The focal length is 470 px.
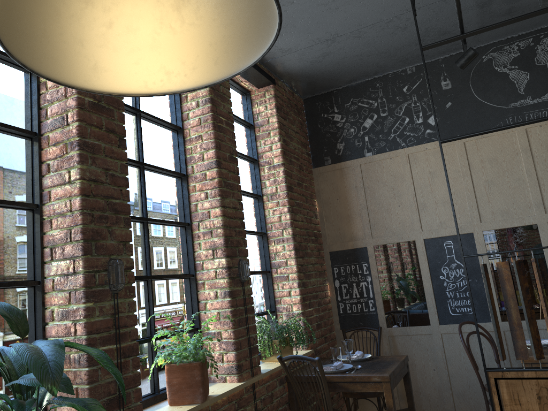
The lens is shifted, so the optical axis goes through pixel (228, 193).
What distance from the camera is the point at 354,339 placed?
4.36m

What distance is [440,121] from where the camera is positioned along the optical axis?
4.41 m

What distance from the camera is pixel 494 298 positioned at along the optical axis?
4.00 m

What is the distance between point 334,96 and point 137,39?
13.4 ft

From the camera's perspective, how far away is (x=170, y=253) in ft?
9.84

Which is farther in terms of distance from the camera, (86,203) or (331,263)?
(331,263)

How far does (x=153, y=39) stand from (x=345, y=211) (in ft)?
12.6

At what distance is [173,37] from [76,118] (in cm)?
109

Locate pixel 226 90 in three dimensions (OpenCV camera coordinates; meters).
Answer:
(-0.02, -0.76, 3.47)

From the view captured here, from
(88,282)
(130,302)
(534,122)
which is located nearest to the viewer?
(88,282)

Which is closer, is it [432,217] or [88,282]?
[88,282]

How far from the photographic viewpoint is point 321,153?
4.94m

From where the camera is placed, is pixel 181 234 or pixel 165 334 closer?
pixel 165 334

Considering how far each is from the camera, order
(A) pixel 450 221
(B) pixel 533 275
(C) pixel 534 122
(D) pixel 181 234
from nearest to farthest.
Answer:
(C) pixel 534 122
(D) pixel 181 234
(B) pixel 533 275
(A) pixel 450 221

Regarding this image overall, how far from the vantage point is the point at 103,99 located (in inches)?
89.1

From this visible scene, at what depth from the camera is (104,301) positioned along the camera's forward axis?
2026mm

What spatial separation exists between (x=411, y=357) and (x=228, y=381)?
2158 mm

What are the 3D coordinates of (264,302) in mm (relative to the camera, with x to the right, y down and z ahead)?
(305, 936, 4038)

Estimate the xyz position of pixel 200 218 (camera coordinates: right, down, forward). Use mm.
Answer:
(-193, 166, 3160)

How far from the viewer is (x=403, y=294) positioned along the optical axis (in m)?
4.36

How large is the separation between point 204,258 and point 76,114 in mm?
1371

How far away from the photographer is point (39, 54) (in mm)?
995

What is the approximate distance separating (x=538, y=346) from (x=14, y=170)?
2.69 m
